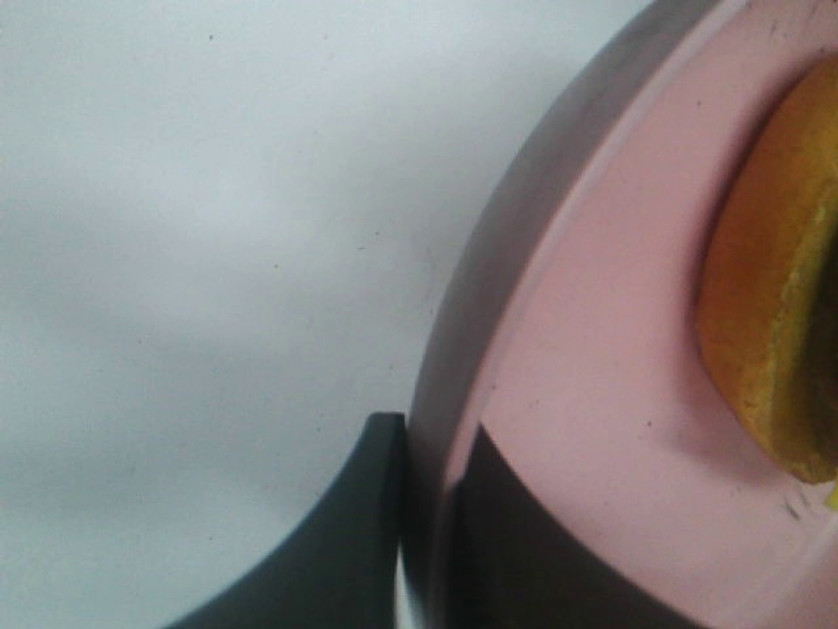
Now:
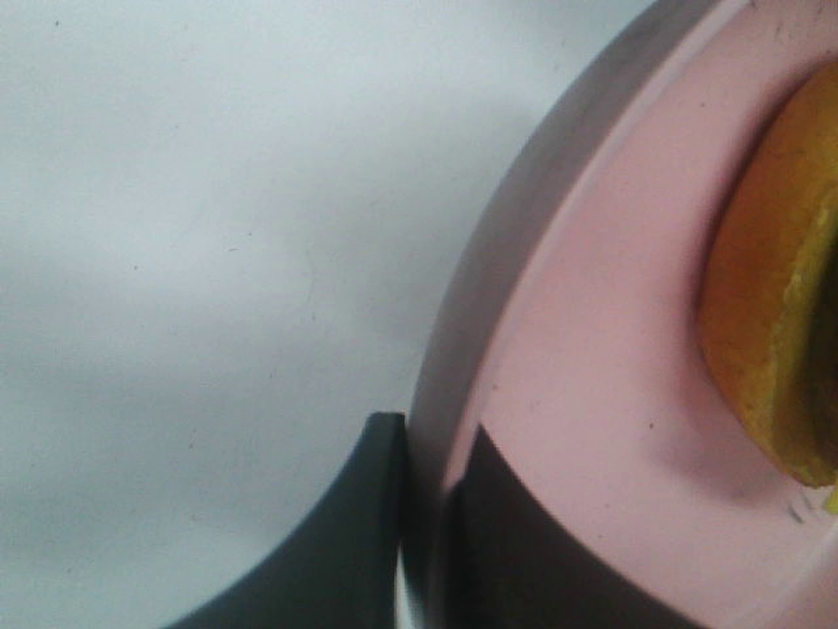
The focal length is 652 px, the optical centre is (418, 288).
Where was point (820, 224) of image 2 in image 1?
moved
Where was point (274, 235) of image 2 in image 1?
[396, 230]
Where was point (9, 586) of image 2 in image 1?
[151, 550]
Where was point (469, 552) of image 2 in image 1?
on the gripper
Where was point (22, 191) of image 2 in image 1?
[177, 191]
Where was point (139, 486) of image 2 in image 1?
[266, 463]
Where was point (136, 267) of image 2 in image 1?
[272, 262]
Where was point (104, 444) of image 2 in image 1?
[237, 424]
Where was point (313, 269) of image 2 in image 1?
[430, 263]
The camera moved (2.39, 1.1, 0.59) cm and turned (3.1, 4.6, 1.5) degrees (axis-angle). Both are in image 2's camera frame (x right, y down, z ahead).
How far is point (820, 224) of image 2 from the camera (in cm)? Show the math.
Same point in image 1: it moved, so can't triangulate
Depth by eye ≈ 11.7 cm
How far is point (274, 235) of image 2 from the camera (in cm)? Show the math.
Same point in image 1: (396, 230)
Lens distortion: small
With the camera's turn undone = (396, 230) rotated by (-3.1, -4.6, -1.5) degrees = (342, 266)
Shift in x = 342 - 274 = 68 px
Pixels from centre = 342 - 418 = -76 px
Depth = (focal length * move right - pixels from centre * move ahead) / shift = (652 * 2.39 - (-76) * 0.59) / 68 = (1558.28 - (-44.84)) / 68 = 1603.12 / 68 = 23.6 cm
